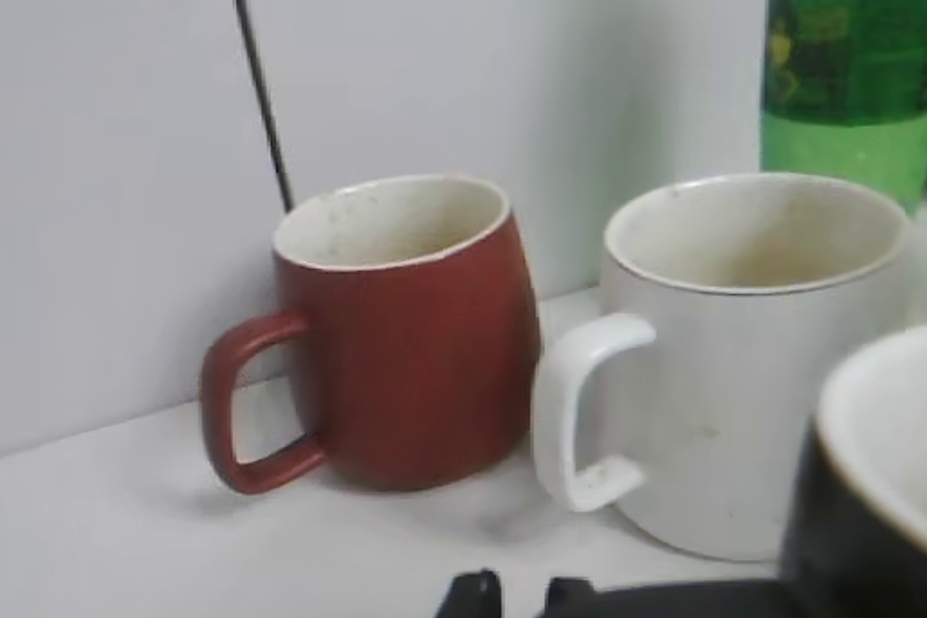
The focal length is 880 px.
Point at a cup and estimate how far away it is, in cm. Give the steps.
Location: (406, 319)
Opposite edges: (221, 336), (538, 329)
Size in pixels = √((538 - 221)² + (336 - 329)²) = 317 px
True size ≈ 10.2 cm
Distance from the camera = focal length × true size / size in pixels = 880 × 10.2 / 317 = 28.3 cm
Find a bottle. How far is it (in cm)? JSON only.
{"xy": [855, 67], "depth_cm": 27.4}
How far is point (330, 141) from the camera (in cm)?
34.5
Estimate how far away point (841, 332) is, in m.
0.220
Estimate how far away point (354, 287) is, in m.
0.258
